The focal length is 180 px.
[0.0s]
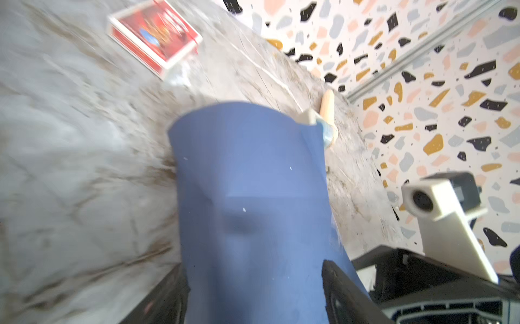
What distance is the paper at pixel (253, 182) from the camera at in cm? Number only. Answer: 12.8
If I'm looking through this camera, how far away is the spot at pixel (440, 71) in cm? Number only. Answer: 56.4
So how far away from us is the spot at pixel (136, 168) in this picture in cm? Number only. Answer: 15.7
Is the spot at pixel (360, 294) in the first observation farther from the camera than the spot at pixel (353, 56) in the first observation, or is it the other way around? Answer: spot at pixel (353, 56) in the first observation
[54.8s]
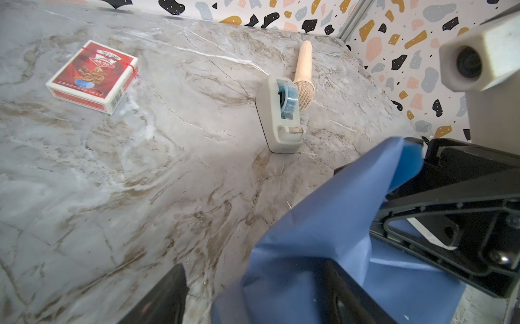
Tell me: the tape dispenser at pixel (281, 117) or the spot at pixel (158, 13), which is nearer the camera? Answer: tape dispenser at pixel (281, 117)
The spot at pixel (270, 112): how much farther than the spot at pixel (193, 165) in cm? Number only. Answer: 4.9
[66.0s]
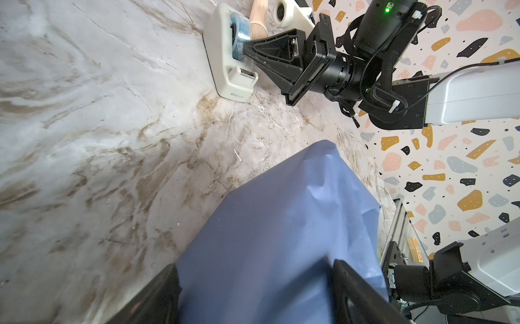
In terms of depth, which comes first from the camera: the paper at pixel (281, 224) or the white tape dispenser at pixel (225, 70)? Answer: paper
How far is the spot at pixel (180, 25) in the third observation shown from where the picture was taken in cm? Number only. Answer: 25.7
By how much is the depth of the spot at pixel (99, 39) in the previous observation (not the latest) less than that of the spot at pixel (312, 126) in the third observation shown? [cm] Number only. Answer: 12.7
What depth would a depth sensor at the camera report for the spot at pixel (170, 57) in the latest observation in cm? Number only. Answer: 23.1
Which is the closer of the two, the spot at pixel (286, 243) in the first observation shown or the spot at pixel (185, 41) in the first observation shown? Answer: spot at pixel (286, 243) in the first observation shown
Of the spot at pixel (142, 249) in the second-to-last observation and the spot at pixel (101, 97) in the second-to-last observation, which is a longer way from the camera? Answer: spot at pixel (101, 97) in the second-to-last observation
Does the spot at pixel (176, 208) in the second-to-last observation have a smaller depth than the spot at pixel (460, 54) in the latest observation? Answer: yes
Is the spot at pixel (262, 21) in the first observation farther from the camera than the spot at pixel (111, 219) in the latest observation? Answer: yes
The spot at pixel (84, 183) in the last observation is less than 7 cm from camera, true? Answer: no
